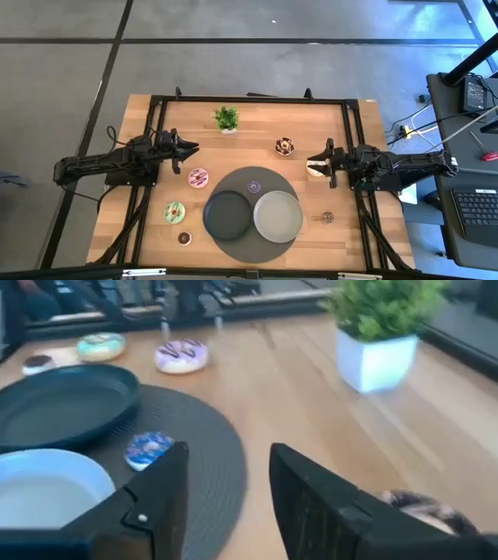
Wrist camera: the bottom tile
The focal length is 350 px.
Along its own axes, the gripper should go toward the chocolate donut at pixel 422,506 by 14.6 cm right and 9.4 cm down.
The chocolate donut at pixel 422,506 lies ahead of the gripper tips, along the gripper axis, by 11.0 cm.
